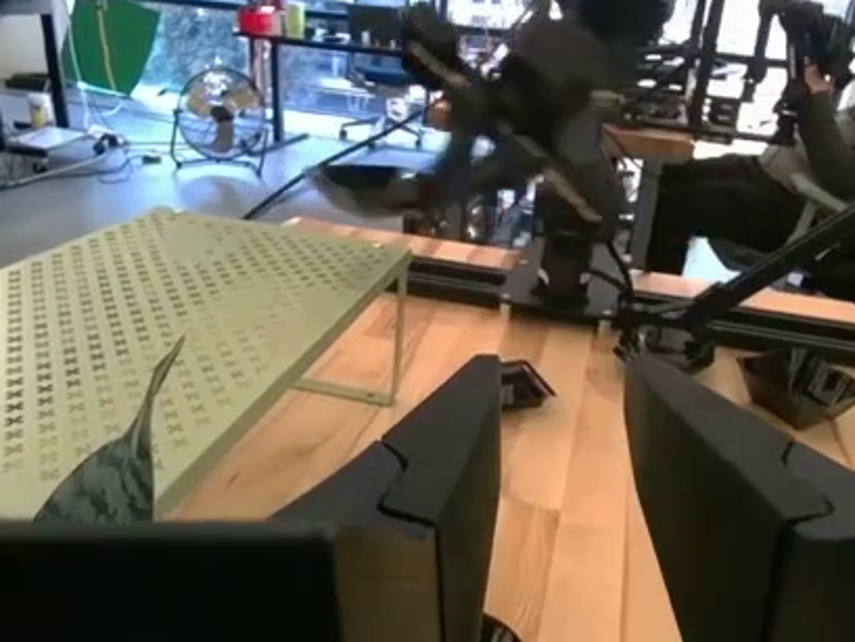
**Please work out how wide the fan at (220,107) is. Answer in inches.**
21.1 in

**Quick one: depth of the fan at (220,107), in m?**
4.155 m

